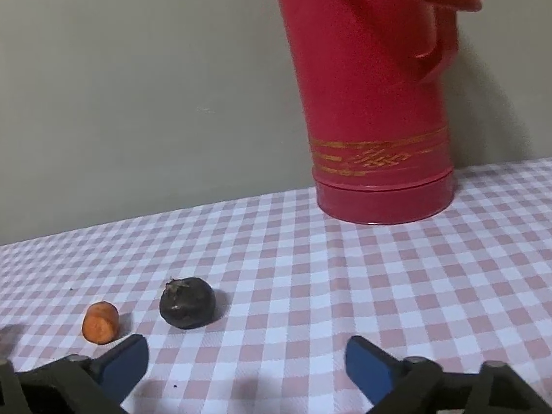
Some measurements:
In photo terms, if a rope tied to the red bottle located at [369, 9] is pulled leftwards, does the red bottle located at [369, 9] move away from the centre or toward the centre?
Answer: Toward the centre.
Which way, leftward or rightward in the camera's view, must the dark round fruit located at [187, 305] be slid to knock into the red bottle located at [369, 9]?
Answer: Rightward.
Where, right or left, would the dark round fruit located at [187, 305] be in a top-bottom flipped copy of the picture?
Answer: Left.
